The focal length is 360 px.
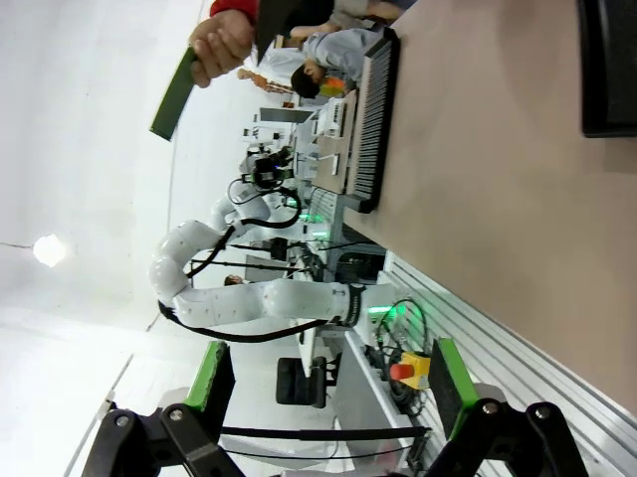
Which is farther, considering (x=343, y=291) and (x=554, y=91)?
(x=343, y=291)

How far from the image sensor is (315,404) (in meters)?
2.942

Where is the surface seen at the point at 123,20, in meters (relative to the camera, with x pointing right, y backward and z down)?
(-2.784, -3.790, -3.226)

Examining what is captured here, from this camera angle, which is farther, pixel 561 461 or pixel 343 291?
pixel 343 291

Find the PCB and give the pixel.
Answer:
(174, 94)

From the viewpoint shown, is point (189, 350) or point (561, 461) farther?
point (189, 350)

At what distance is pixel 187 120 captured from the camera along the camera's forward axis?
444.5cm

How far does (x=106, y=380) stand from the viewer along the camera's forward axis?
3.124m

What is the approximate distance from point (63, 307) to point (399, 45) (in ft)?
17.576

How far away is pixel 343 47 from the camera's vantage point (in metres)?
2.161

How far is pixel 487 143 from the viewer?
441 mm

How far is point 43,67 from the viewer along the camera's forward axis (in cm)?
365.4

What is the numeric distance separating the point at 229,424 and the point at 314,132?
2.825 meters

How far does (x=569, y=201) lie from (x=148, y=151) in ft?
16.675

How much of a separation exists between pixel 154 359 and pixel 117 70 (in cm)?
390.8

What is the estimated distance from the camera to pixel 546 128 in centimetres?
32.4

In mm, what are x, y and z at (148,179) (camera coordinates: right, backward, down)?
(-2402, -4568, -954)

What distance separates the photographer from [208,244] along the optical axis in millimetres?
1089
